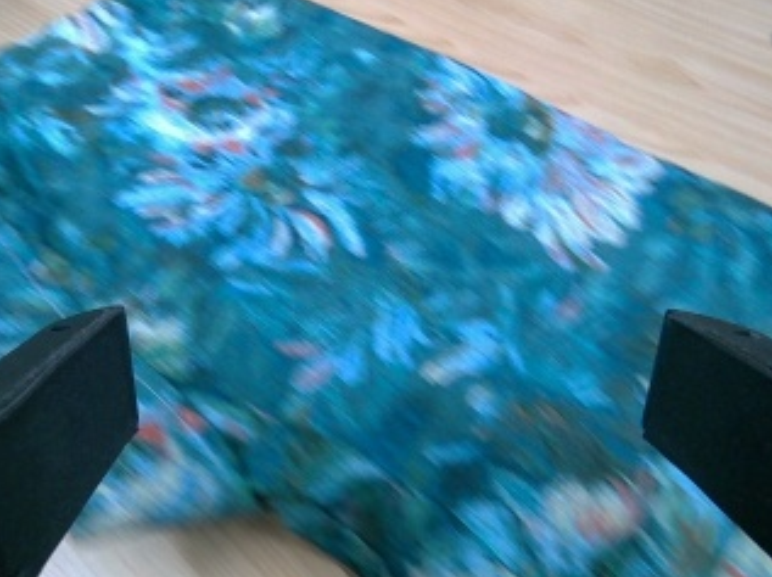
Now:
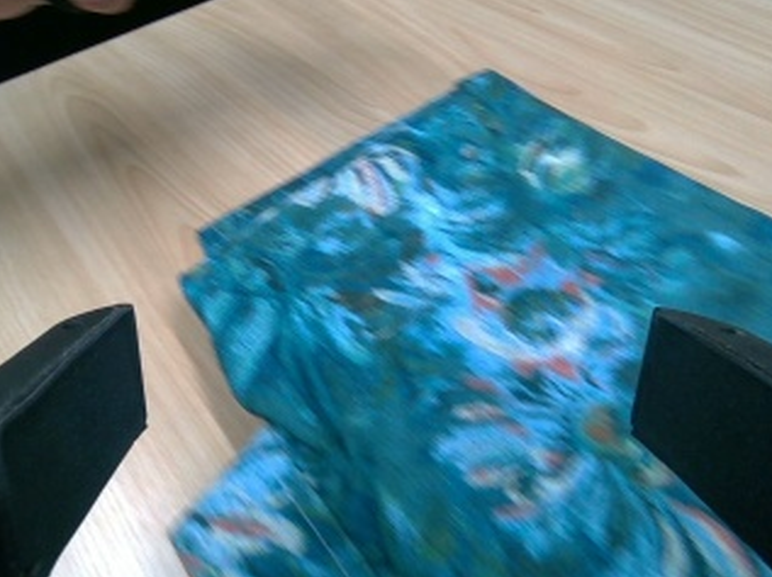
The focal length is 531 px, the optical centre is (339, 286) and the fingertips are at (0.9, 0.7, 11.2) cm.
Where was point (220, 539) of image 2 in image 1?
out of view
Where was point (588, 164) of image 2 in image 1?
[280, 16]
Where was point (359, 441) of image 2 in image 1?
[51, 194]
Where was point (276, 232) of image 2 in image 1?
out of view
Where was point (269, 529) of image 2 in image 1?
out of view
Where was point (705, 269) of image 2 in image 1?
[350, 76]
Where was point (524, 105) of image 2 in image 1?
out of view
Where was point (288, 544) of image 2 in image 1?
out of view
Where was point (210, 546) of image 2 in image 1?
out of view
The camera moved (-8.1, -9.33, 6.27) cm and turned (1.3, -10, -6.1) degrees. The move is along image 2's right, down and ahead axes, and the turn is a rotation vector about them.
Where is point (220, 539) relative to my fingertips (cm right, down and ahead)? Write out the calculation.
In image 1: out of view, so can't triangulate
Estimated depth ≈ 13.8 cm
Right of the camera = (x - centre x) * depth / focal length = (220 - 339) * 13.8 / 531 = -3.1 cm
Down from the camera = (y - centre y) * depth / focal length = (539 - 286) * 13.8 / 531 = 6.6 cm
From the fingertips = (right, down, depth) - fingertips = (-3.1, 6.6, 13.8) - (0.9, 0.7, 11.2) = (-4.0, 5.9, 2.6) cm
Between the fingers? no
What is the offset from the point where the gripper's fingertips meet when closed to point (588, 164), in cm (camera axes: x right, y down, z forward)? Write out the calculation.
In image 1: (280, 16)
Lens distortion: small
Corrected for the turn = (280, 16) rotated by (-1.3, 10, 6.1) degrees = (401, 31)
Disparity in x = 401 - 588 = -187 px
Pixels from centre = 401 - 339 = 62 px
Depth = (focal length * move right - pixels from centre * move ahead) / disparity = (531 * (-8.1) - 62 * 6.27) / (-187) = (-4301.1 - 388.74) / (-187) = -4689.84 / (-187) = 25.1 cm
Right of the camera = (x - centre x) * depth / focal length = (588 - 339) * 25.1 / 531 = 11.8 cm
Down from the camera = (y - centre y) * depth / focal length = (164 - 286) * 25.1 / 531 = -5.8 cm
From the fingertips = (right, down, depth) - fingertips = (11.8, -5.8, 25.1) - (0.9, 0.7, 11.2) = (10.9, -6.5, 13.9) cm
Between the fingers? no
